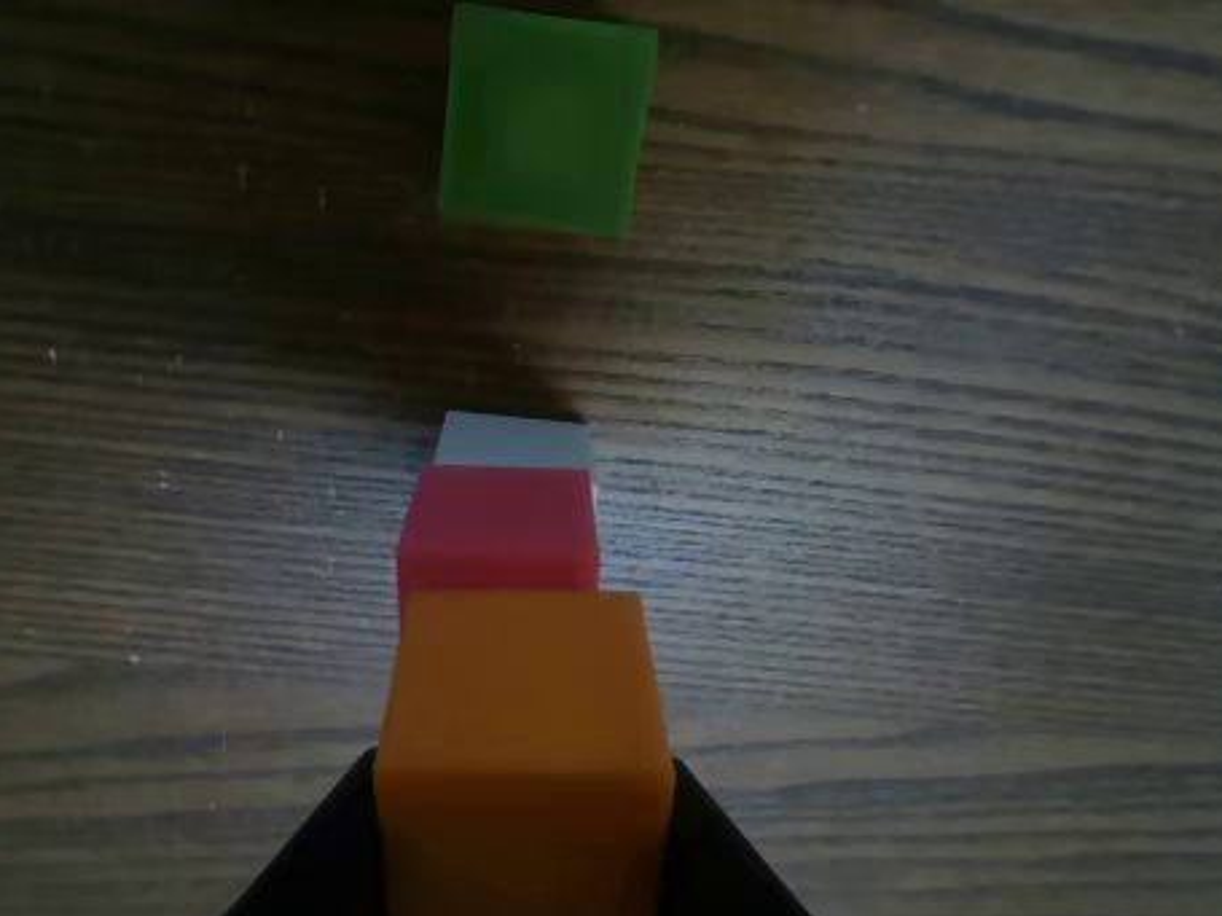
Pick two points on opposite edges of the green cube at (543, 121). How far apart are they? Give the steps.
Real span: about 2.6 cm
Edge pixels: (446, 109), (643, 135)
Span in the image = sqrt((643 - 446)^2 + (135 - 109)^2) = 199 px
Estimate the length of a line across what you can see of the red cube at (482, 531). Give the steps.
Real span: about 2.5 cm
Edge pixels: (401, 540), (594, 519)
Span in the image = sqrt((594 - 401)^2 + (540 - 519)^2) = 194 px
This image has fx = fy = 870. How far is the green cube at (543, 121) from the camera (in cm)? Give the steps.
Depth = focal length * real span / span in the image = 870 * 2.6 / 199 = 11.4 cm
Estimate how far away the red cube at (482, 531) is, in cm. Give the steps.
Depth = focal length * real span / span in the image = 870 * 2.5 / 194 = 11.2 cm
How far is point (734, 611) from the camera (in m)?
0.171
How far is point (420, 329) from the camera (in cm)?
15.0
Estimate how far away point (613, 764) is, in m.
0.078
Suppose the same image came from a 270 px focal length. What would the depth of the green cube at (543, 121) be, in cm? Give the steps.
Depth = focal length * real span / span in the image = 270 * 2.6 / 199 = 3.5 cm
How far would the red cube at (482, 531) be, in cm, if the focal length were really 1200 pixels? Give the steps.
Depth = focal length * real span / span in the image = 1200 * 2.5 / 194 = 15.5 cm
